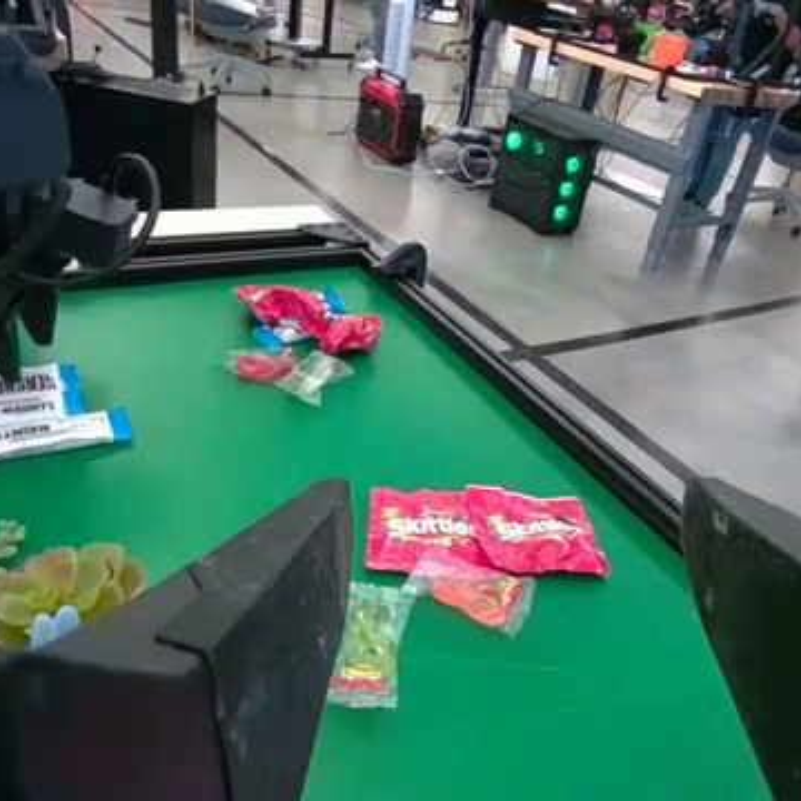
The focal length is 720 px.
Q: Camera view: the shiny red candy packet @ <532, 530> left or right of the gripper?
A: Right
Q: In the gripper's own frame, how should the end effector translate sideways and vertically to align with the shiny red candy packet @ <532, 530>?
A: Right: 4.2 centimeters and down: 18.4 centimeters
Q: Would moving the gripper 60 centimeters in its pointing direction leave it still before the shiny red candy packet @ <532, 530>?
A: No
